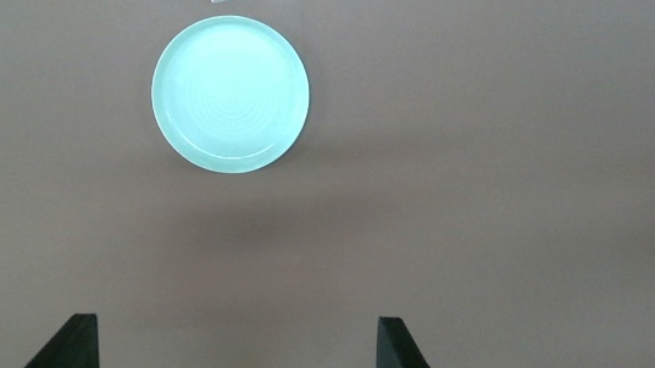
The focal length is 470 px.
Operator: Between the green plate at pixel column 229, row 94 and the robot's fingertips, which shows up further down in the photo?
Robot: the robot's fingertips
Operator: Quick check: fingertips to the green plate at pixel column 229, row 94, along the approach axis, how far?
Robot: around 41.6 centimetres
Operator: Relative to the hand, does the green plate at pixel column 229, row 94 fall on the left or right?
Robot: left
